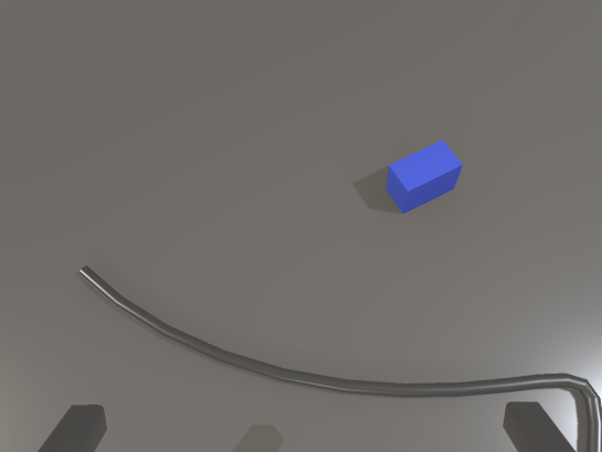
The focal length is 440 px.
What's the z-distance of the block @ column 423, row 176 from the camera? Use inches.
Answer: 8.5 inches
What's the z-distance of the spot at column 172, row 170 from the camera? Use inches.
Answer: 10.3 inches
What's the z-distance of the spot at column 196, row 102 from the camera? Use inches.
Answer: 11.2 inches
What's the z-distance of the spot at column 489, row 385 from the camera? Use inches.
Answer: 7.3 inches
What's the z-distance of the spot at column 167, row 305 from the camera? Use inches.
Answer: 8.8 inches
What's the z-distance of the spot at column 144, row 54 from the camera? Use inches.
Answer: 12.3 inches
